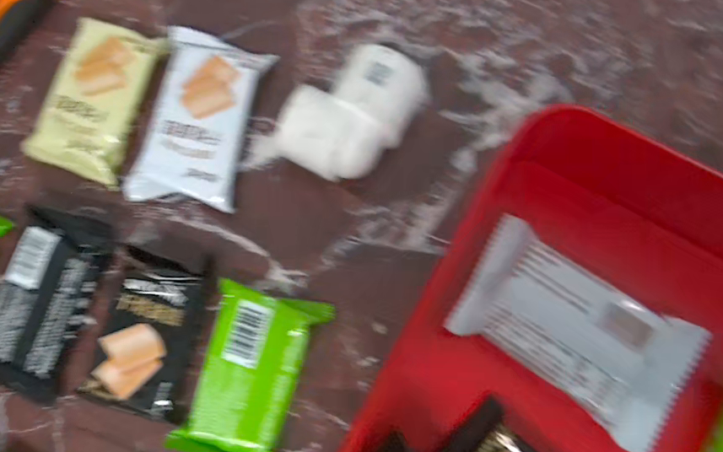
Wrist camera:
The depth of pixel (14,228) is 27 centimetres.
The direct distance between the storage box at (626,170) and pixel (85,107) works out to 25 centimetres.
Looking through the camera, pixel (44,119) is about 28 centimetres away.
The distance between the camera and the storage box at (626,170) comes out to 26 centimetres.
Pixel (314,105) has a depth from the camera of 26 centimetres.
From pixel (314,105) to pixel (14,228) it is 17 centimetres.
